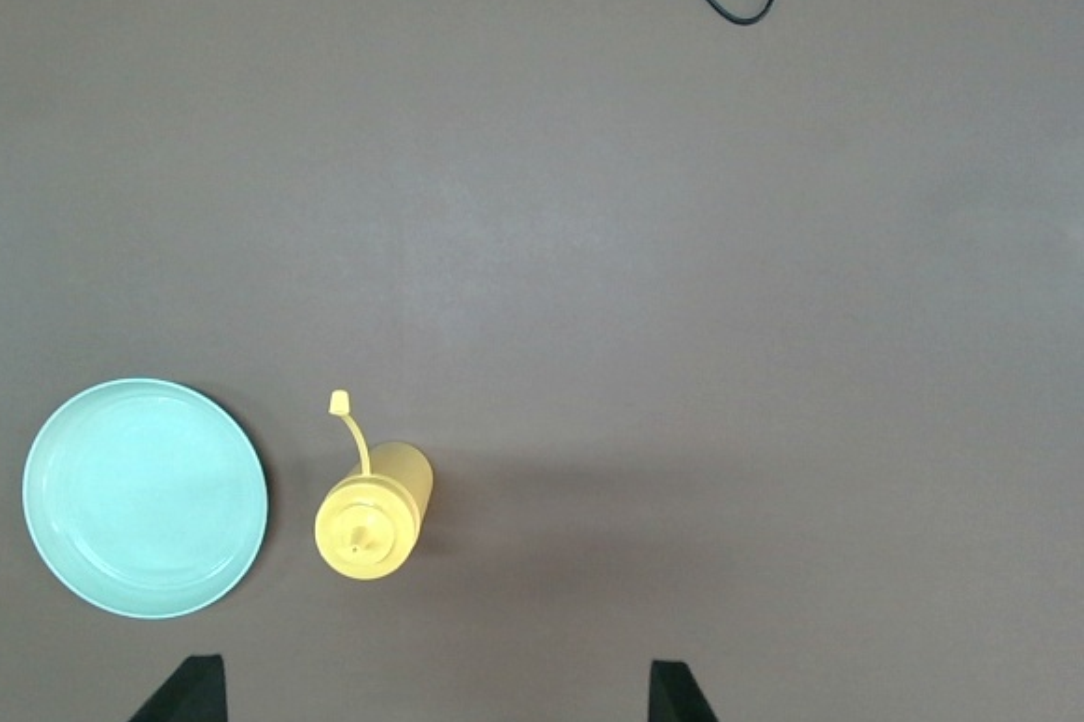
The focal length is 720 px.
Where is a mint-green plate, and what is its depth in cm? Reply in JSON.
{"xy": [144, 485], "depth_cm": 59.4}
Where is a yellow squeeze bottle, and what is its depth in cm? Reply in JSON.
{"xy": [368, 519], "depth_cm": 43.3}
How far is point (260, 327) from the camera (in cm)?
58.9
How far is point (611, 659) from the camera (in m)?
0.62
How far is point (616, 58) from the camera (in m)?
0.57
